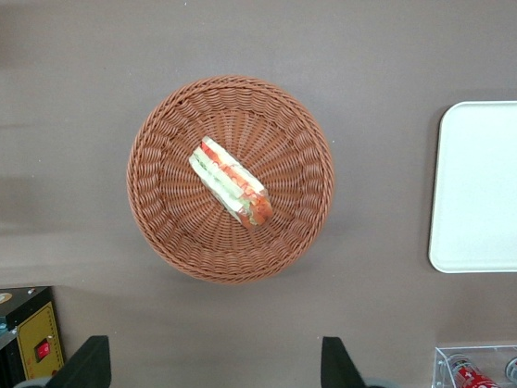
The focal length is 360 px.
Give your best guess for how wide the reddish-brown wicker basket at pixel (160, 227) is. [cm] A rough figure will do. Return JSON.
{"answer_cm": 29}

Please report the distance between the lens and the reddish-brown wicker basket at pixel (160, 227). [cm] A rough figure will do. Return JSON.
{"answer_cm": 55}

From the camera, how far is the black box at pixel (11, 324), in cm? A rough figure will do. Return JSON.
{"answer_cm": 49}

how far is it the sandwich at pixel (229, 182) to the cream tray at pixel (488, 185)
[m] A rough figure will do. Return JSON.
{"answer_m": 0.41}

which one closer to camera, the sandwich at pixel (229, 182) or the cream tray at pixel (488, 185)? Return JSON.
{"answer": "sandwich"}

